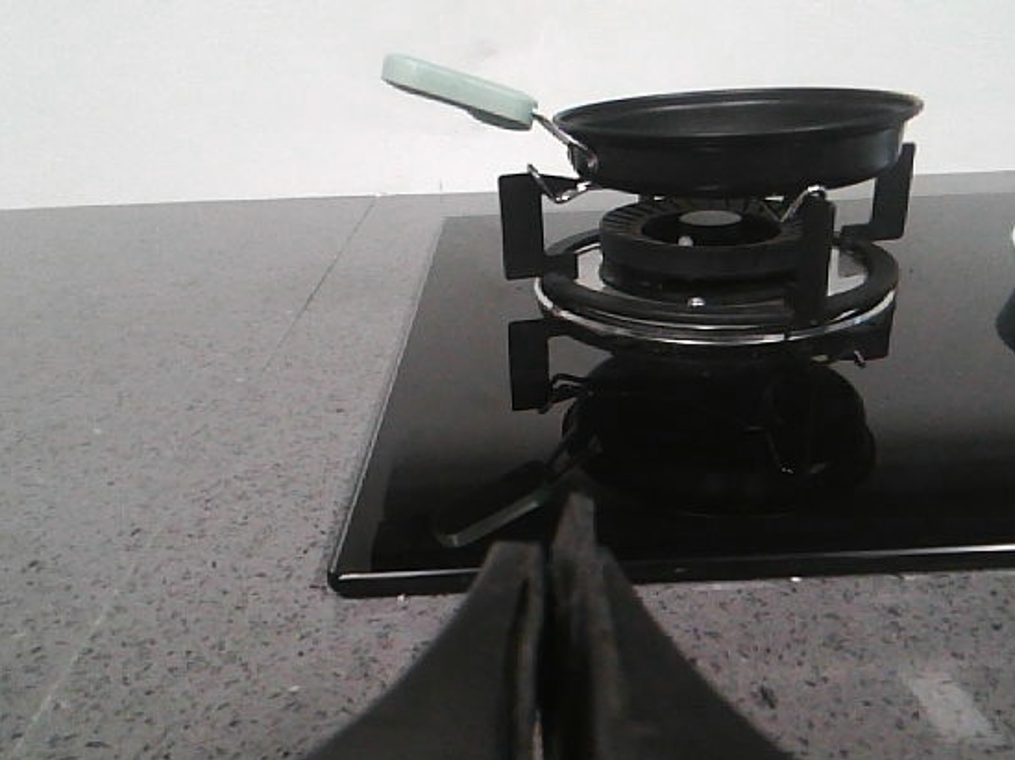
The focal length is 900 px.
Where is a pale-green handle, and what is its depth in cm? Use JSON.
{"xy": [503, 106], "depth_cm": 37.8}
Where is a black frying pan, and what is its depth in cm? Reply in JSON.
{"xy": [827, 147], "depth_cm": 35.1}
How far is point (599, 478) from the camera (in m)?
0.293
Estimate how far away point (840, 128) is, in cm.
34.9
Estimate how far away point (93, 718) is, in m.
0.208
